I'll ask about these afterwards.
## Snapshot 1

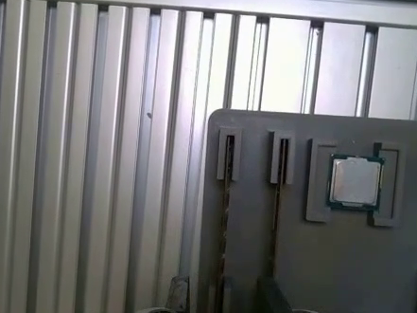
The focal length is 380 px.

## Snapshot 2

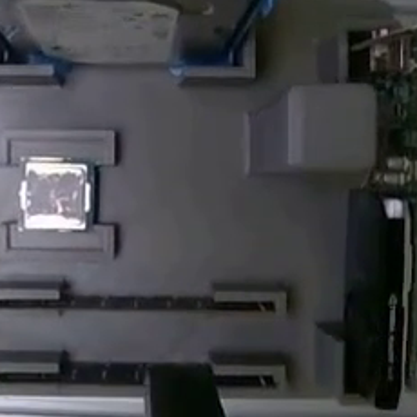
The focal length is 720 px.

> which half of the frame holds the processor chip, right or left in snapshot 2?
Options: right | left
left
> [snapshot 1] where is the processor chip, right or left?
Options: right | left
right
